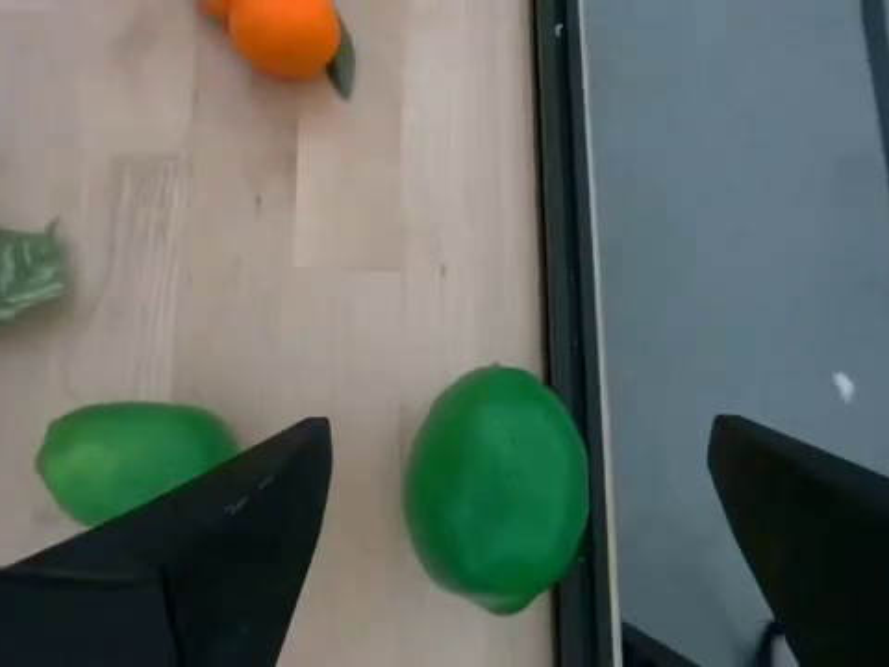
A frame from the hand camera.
<question>If tape were laid horizontally from the left edge of the picture, which would it reach using less tape, the dark green lime at (497, 486) or the lighter green fruit at (137, 460)?</question>
<answer>the lighter green fruit</answer>
<question>Which edge of the image, left or right, is the gripper closer to than the lighter green fruit at (137, 460) is?</question>
<answer>right</answer>
